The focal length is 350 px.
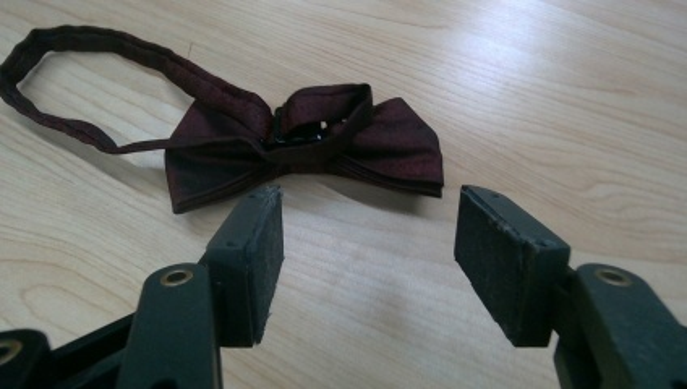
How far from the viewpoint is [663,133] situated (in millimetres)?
190

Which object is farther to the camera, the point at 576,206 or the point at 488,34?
the point at 488,34

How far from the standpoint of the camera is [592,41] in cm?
21.9

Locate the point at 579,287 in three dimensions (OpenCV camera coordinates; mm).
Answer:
(45, 18, 66)

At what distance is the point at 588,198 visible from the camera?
170mm

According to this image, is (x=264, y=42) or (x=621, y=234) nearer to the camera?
(x=621, y=234)

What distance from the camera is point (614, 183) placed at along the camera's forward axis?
17.4 centimetres

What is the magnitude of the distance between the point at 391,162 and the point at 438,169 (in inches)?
0.80

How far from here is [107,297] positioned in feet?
0.452

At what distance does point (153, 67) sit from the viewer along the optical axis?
0.611ft

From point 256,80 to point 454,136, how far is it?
10.9 centimetres

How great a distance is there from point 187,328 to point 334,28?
0.198 m

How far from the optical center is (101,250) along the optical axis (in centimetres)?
14.6

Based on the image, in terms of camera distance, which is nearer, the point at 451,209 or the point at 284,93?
the point at 451,209

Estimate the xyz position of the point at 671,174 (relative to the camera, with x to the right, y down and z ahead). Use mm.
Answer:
(168, -10, 179)

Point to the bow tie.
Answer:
(310, 146)

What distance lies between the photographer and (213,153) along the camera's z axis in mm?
146

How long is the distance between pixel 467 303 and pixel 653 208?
0.109m
